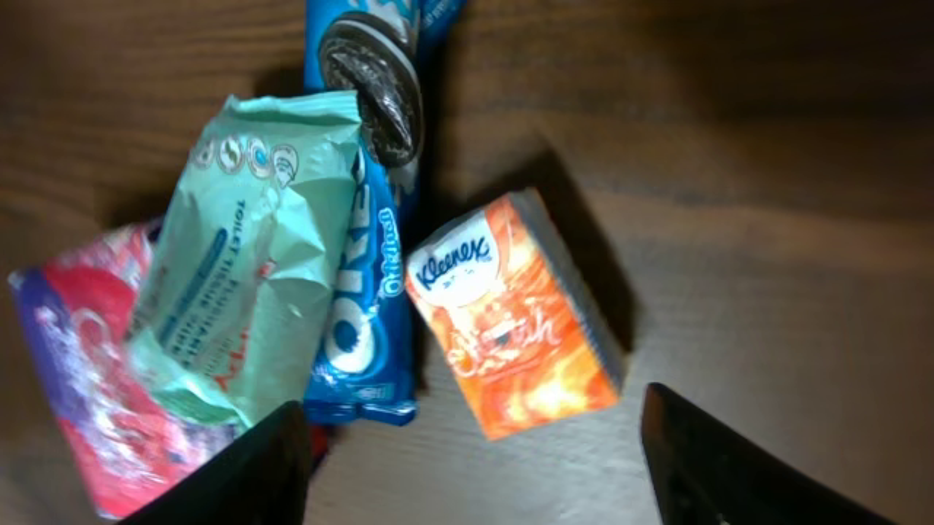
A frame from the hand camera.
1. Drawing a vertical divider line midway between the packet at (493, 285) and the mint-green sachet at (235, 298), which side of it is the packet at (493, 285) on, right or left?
right
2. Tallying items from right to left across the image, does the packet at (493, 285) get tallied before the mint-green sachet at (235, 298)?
yes
